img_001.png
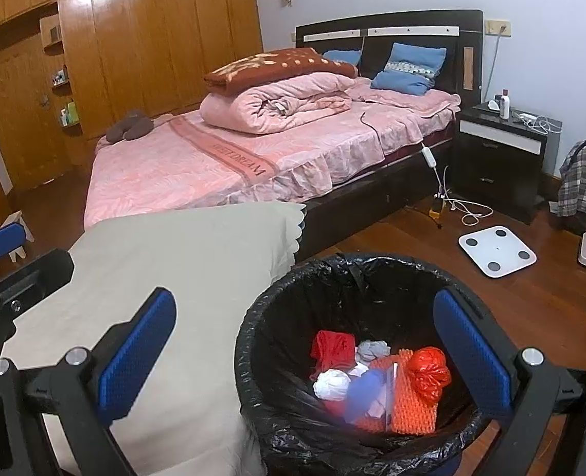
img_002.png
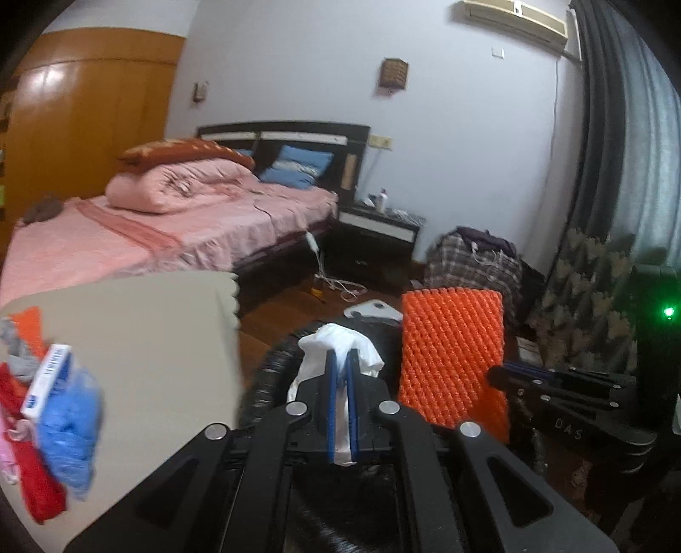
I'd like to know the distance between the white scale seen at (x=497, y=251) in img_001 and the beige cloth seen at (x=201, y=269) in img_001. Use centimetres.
Around 118.2 cm.
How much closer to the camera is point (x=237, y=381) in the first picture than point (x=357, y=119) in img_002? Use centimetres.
126.7 cm.
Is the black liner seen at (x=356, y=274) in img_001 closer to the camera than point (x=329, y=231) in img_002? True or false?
True.
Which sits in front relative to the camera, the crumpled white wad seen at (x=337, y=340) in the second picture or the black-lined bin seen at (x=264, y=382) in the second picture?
The crumpled white wad.
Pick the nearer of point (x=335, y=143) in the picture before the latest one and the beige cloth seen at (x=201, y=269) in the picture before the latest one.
The beige cloth seen at (x=201, y=269) in the picture before the latest one.
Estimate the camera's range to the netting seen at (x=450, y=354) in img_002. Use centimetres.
Around 20.7 cm.
